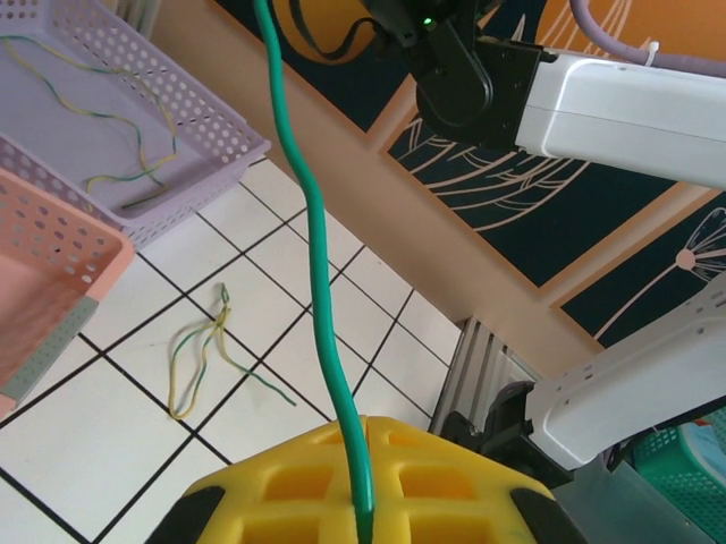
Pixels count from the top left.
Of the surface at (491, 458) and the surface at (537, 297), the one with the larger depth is the surface at (537, 297).
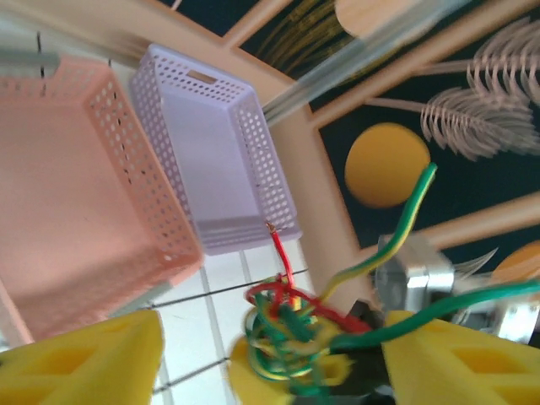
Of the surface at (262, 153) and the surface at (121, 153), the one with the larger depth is the surface at (262, 153).
